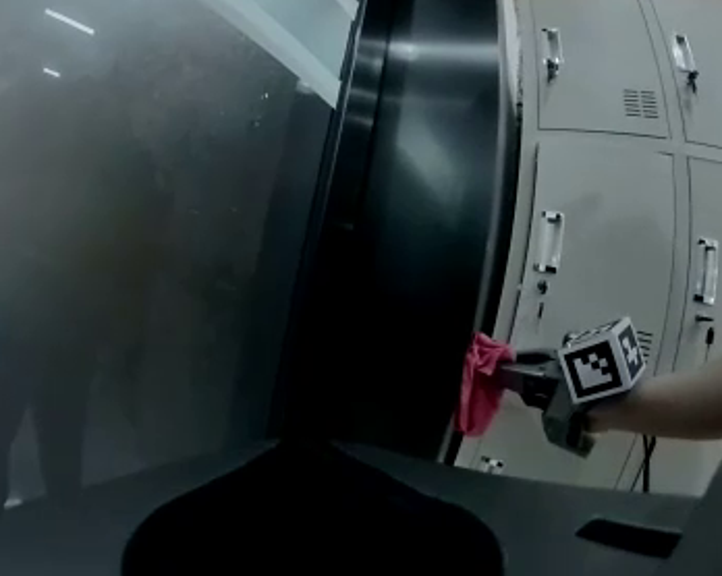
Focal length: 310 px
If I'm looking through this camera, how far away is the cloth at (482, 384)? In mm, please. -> 414 millimeters
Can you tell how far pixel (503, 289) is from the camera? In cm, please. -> 55.3 centimeters
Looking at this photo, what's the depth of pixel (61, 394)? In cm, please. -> 19.3 centimeters
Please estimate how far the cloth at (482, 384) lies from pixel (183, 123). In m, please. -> 0.476 meters
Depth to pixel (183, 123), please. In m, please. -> 0.256 meters
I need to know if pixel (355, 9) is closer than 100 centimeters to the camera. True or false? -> true
